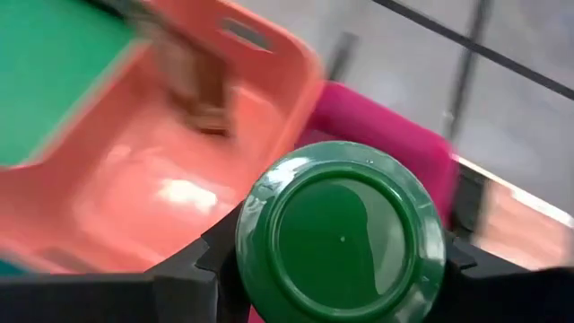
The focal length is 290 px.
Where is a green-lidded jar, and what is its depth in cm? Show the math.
Location: (341, 231)
Opposite edges: (236, 231), (443, 231)
Apparent span = 443 − 236 = 207 px
True span ≈ 4.8 cm
Depth = focal length × true span ÷ apparent span = 290 × 4.8 ÷ 207 = 6.7 cm
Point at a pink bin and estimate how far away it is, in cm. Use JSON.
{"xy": [394, 135], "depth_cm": 24.3}
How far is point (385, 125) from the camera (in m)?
0.24
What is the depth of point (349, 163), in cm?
7.0
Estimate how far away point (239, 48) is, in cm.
25.3
